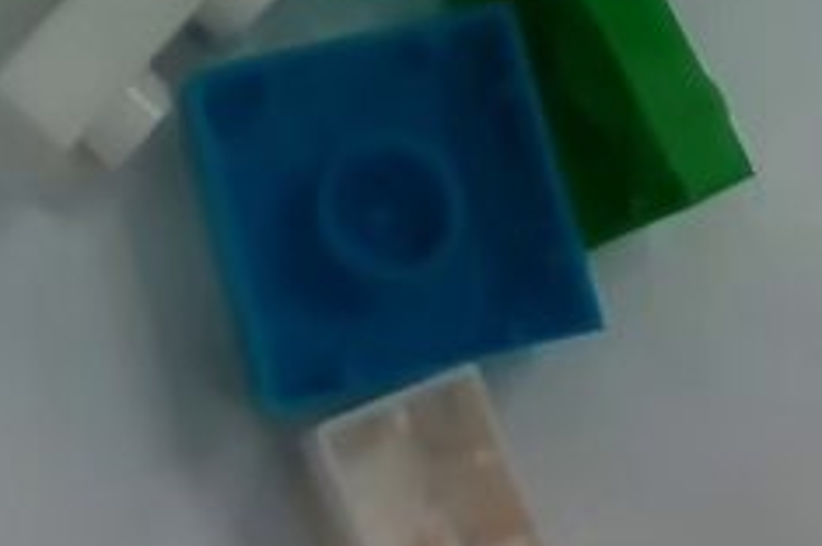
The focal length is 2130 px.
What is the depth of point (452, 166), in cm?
19.6
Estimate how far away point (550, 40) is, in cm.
20.0
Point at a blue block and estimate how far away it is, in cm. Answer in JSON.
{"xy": [397, 239], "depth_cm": 19.6}
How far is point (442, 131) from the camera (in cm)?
19.8
